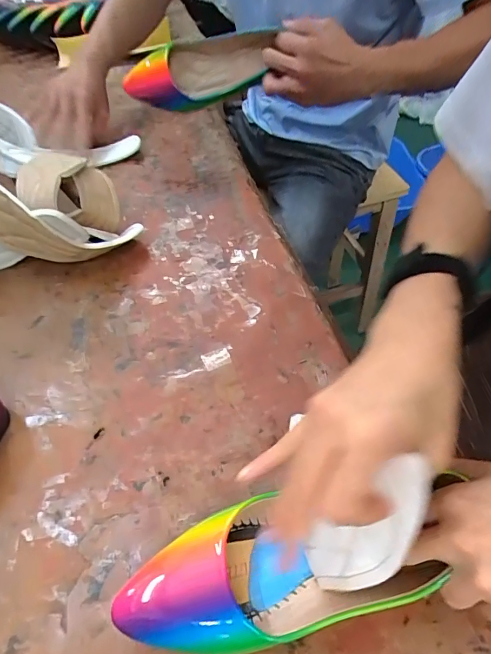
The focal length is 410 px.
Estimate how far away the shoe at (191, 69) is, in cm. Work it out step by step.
Edge pixels: (123, 87), (267, 67)
Real size across the line of sight ≈ 20.4 cm
Size in the image = √((267 − 123)² + (87 − 67)²) = 145 px
Depth = focal length × real size ÷ size in the image = 410 × 20.4 ÷ 145 = 57.7 cm
